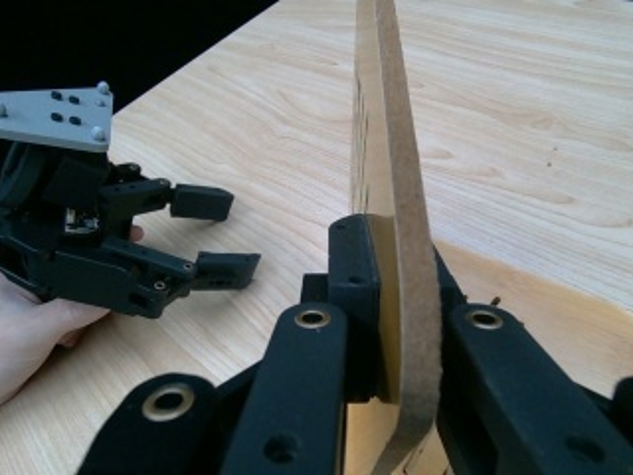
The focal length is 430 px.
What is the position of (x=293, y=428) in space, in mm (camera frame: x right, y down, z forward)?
(-3, 23, 53)

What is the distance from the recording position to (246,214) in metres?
0.317

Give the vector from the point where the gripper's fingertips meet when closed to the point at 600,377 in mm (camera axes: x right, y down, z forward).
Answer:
(112, 56, 73)

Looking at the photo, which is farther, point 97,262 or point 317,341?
point 97,262

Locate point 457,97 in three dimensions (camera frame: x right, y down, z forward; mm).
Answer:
(113, -111, 336)

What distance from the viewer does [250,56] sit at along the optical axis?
46.9 cm

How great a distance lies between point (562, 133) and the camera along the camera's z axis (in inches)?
11.19

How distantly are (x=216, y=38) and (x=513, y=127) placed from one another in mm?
500

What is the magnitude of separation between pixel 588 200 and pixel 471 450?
0.233 m

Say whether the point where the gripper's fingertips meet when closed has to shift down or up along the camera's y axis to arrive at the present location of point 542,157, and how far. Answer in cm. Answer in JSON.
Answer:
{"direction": "up", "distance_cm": 5.9}

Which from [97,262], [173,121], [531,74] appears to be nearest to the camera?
[97,262]

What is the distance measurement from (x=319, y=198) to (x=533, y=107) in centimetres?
17.1

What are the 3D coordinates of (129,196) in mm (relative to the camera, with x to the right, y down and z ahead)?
(-112, -24, 263)

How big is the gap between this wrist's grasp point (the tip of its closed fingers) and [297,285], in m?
0.158

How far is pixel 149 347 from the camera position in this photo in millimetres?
267

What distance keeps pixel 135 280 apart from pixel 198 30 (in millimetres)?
541

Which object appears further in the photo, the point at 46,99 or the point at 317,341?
the point at 46,99

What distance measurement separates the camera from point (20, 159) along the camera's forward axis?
199mm

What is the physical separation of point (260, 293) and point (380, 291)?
192 mm

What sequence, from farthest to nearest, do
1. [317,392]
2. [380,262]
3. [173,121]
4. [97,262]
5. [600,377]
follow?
[173,121] → [97,262] → [600,377] → [380,262] → [317,392]

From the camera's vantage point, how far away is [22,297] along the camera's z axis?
0.775 feet

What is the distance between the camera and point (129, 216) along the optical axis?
0.272 metres

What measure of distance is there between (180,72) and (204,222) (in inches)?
9.76

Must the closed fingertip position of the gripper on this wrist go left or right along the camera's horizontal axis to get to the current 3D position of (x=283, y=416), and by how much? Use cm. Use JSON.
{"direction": "left", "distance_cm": 1.8}

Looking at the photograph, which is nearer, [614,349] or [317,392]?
[317,392]

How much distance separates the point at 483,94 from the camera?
33.1 cm

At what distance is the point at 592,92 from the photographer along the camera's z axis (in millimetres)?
301
